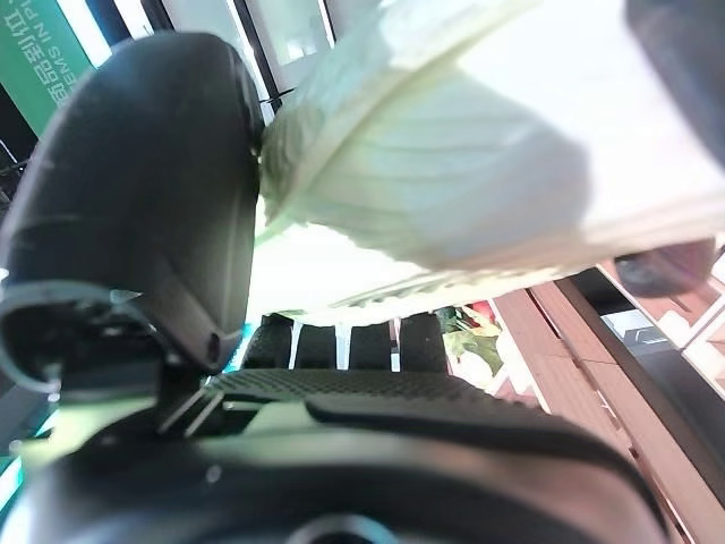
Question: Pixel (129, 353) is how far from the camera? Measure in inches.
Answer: 2

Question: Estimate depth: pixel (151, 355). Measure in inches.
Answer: 2

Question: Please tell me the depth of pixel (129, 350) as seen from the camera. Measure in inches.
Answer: 2

